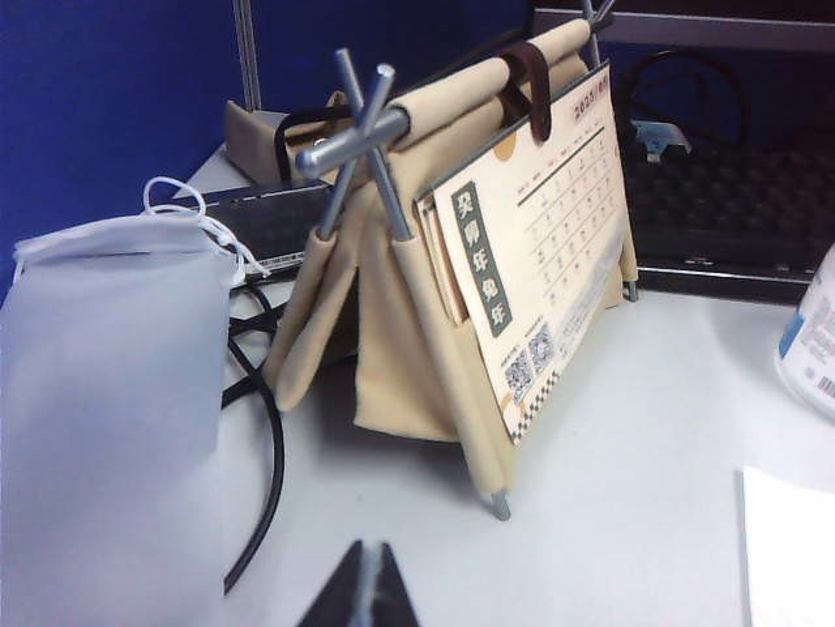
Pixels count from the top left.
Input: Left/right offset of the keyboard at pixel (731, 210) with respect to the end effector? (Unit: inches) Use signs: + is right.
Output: 8.0
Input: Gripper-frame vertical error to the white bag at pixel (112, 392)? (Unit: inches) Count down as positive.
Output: 3.2
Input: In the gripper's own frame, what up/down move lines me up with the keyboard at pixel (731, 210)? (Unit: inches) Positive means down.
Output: 1.9
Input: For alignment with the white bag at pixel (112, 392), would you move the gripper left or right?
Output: left
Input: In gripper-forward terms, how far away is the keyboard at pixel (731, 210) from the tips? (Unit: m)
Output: 0.308
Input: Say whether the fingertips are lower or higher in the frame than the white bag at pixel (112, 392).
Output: lower
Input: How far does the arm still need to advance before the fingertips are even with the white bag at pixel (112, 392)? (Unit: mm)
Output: 151
